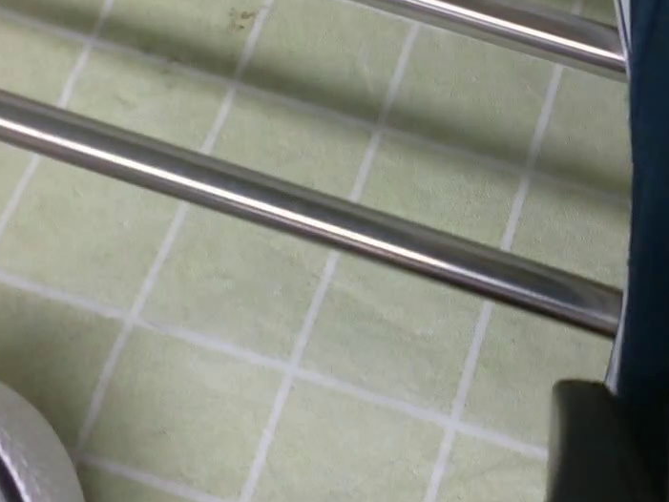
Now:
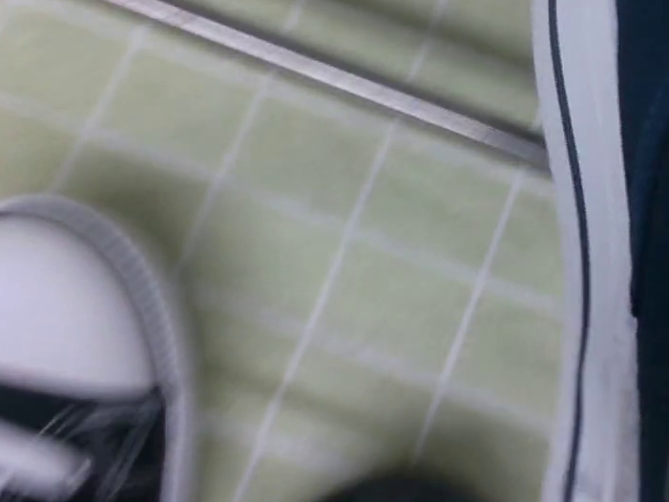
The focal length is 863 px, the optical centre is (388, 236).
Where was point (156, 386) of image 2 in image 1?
out of view
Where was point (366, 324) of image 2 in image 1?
[316, 490]
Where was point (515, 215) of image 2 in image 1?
[495, 339]
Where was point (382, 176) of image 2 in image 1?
[329, 299]
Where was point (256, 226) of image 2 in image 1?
[178, 371]
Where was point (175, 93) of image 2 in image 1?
[79, 214]
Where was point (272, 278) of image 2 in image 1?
[198, 436]
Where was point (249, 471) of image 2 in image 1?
out of view
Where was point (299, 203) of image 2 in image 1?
[229, 340]
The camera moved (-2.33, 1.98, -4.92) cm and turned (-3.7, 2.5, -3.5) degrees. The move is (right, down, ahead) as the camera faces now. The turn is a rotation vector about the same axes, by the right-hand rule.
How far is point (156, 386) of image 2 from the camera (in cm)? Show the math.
Match in image 1: out of view, so can't triangulate
Depth by eye ≈ 24.2 cm
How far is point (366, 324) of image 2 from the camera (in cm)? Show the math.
Match in image 1: (316, 490)
Lens distortion: small
Corrected for the turn = (316, 490) rotated by (3.7, -2.5, 3.5) degrees = (266, 426)
Disparity in y = 426 - 324 = 102 px
Pixels from centre = 426 - 236 = 190 px
Depth = (focal length × move down - pixels from centre × move ahead) / disparity = (863 × 1.98 - 190 × (-4.92)) / 102 = (1708.74 - (-934.8)) / 102 = 2643.54 / 102 = 25.9 cm
